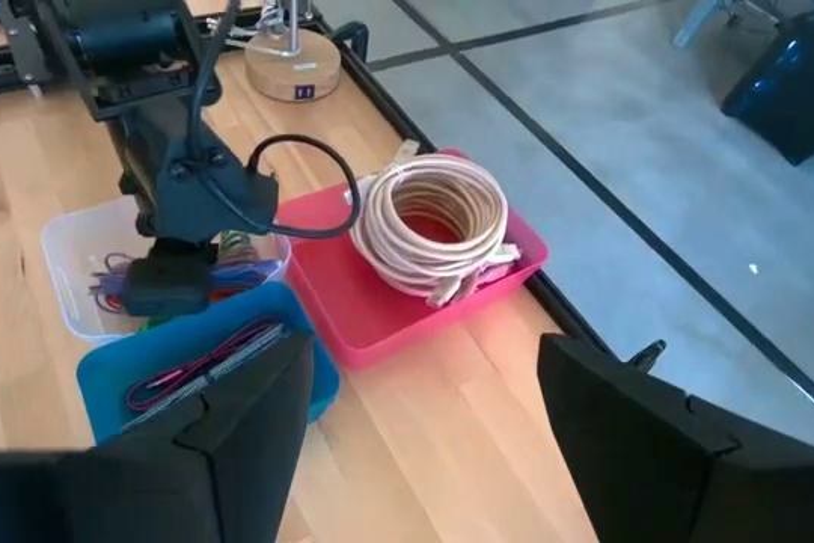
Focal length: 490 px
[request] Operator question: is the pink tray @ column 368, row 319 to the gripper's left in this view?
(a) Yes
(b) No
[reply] (a) Yes
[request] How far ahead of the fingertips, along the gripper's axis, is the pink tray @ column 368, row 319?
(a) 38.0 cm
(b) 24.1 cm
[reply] (a) 38.0 cm
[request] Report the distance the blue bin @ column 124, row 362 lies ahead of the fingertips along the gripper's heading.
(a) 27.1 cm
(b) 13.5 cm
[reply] (a) 27.1 cm
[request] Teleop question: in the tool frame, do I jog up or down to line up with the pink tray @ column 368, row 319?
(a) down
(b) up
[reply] (a) down
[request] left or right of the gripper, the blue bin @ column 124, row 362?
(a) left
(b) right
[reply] (a) left
